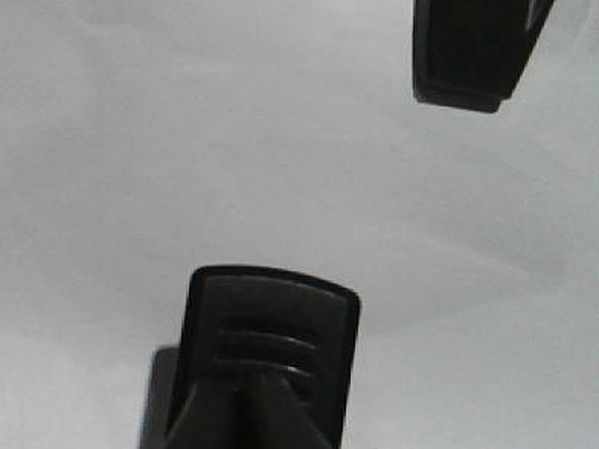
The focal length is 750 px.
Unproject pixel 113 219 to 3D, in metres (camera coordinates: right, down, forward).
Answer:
(-0.056, -0.001, 0.226)

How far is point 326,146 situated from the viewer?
0.25 metres

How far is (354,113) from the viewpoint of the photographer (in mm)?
256

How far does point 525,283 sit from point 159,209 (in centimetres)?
11.4

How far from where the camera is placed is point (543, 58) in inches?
10.93

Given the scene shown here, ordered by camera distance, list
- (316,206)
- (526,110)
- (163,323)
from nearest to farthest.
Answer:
1. (163,323)
2. (316,206)
3. (526,110)

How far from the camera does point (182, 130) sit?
243 millimetres

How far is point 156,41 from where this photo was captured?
0.26 meters

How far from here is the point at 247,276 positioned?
127 millimetres

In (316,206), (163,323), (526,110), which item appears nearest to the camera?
(163,323)

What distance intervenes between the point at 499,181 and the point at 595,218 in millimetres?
32

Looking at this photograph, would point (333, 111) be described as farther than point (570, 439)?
Yes

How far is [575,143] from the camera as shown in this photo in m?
0.26

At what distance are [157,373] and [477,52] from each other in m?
0.14

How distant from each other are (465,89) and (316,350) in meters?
0.15

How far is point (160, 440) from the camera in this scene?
0.665ft

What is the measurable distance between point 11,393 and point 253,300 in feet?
0.35

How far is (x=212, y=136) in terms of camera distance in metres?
0.24

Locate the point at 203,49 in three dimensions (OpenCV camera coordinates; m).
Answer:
(-0.033, -0.060, 0.258)

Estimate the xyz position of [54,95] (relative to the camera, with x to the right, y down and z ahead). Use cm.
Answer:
(-7.9, -4.2, 24.0)

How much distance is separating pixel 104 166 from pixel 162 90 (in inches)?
1.34

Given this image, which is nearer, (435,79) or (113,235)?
(113,235)

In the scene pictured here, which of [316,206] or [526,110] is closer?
[316,206]
